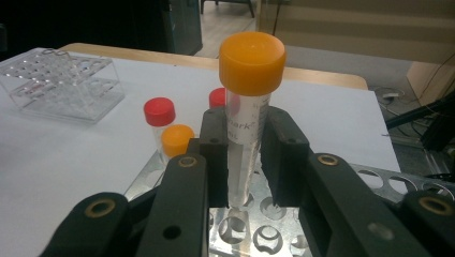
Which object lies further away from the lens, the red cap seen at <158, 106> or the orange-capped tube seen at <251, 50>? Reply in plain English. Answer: As for the red cap seen at <158, 106> and the orange-capped tube seen at <251, 50>, the farther away is the red cap.
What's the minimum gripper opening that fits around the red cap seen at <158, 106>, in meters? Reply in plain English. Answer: A grasp on the red cap seen at <158, 106> requires a jaw opening of about 0.019 meters.
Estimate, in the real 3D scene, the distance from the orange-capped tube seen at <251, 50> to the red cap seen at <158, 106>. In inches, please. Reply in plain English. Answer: Going straight from the orange-capped tube seen at <251, 50> to the red cap seen at <158, 106> covers 4.4 inches.
